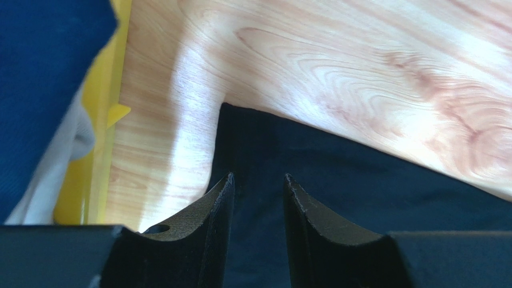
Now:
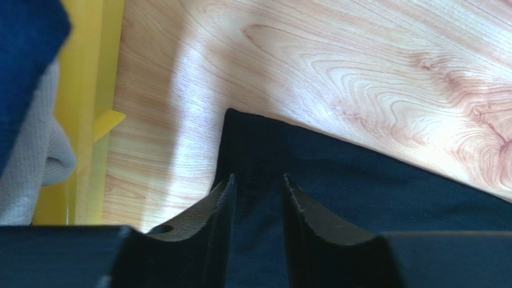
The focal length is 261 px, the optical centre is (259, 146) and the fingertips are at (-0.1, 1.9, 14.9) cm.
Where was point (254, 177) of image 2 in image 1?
[247, 167]
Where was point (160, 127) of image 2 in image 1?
[161, 121]
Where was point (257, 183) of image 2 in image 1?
[251, 173]
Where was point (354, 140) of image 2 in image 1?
[337, 132]
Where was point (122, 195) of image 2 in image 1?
[125, 185]
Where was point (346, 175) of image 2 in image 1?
[332, 164]
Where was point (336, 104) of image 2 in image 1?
[321, 98]
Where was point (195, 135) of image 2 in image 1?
[193, 128]
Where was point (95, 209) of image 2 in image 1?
[100, 198]
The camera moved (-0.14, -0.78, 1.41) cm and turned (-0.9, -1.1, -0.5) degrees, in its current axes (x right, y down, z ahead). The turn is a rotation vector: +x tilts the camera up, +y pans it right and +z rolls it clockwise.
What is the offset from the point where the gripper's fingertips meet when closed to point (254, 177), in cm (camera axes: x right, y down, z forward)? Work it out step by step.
In image 1: (247, 167)
Lens distortion: small
Without the rotation = (247, 167) rotated by (0.9, 1.1, 0.5) degrees = (252, 163)
Shift in y = 163 - 177 = -14 px
Pixels from centre = 163 - 146 = 17 px
Depth = (focal length * move down - pixels from centre * move ahead) / shift = (261 * (-0.78) - 17 * 1.41) / (-14) = (-203.58 - 23.97) / (-14) = -227.55 / (-14) = 16.3 cm
Right of the camera = (x - centre x) * depth / focal length = (254 - 259) * 16.3 / 261 = -0.3 cm
Down from the camera = (y - centre y) * depth / focal length = (177 - 146) * 16.3 / 261 = 1.9 cm
Offset = (right, down, depth) - fingertips = (-0.3, 1.9, 16.3) - (-0.1, 1.9, 14.9) = (-0.2, 0.0, 1.4) cm
Would closing now pinch that exact spot? maybe
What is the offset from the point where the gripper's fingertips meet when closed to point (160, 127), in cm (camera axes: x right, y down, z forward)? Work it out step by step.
In image 1: (161, 121)
Lens distortion: small
Without the rotation = (161, 121) rotated by (0.9, 1.1, 0.5) degrees = (167, 116)
Shift in y = 116 - 127 = -11 px
Pixels from centre = 116 - 146 = -30 px
Depth = (focal length * move down - pixels from centre * move ahead) / shift = (261 * (-0.78) - (-30) * 1.41) / (-11) = (-203.58 - (-42.3)) / (-11) = -161.28 / (-11) = 14.7 cm
Right of the camera = (x - centre x) * depth / focal length = (160 - 259) * 14.7 / 261 = -5.6 cm
Down from the camera = (y - centre y) * depth / focal length = (127 - 146) * 14.7 / 261 = -1.1 cm
Offset = (right, down, depth) - fingertips = (-5.6, -1.1, 14.7) - (-0.1, 1.9, 14.9) = (-5.5, -3.0, -0.2) cm
Would closing now pinch that exact spot? no
